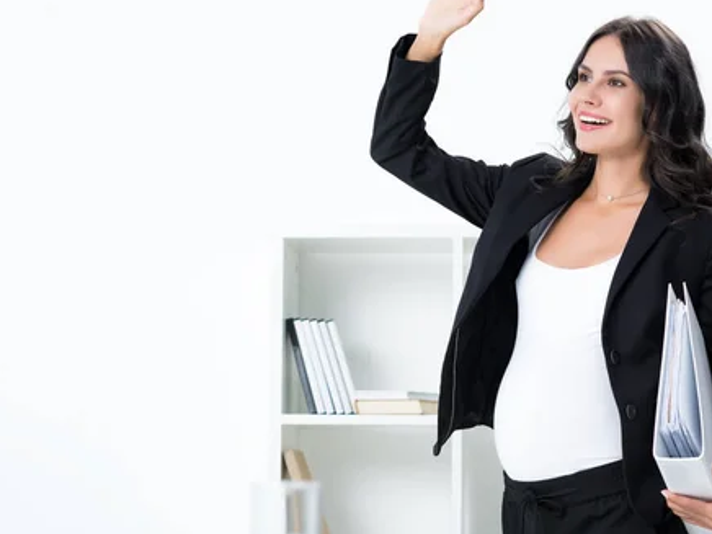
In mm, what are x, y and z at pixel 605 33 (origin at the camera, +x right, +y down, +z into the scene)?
(415, -389, 2238)

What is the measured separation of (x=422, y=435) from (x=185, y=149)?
98cm

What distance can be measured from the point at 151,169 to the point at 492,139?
2.98ft

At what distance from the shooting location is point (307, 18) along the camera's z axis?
3.56 m

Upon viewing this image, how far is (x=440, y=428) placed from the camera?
7.34 feet

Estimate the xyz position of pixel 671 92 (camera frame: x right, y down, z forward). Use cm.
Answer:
(51, -28, 217)

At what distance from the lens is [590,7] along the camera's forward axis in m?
3.46

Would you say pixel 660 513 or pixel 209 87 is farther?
pixel 209 87

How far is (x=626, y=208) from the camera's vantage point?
2.20m

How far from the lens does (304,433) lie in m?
3.48

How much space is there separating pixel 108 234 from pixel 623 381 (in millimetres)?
1958

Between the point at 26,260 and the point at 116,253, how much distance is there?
0.25 metres

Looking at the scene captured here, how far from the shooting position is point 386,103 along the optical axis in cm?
225

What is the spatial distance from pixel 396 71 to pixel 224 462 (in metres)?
1.61

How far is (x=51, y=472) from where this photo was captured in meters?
3.64

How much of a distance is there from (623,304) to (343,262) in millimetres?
1549

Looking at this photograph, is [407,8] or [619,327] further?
[407,8]

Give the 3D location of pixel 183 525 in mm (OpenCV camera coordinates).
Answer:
(-451, 675, 3559)

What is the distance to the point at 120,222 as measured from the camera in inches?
142

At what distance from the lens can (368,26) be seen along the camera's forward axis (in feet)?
11.6
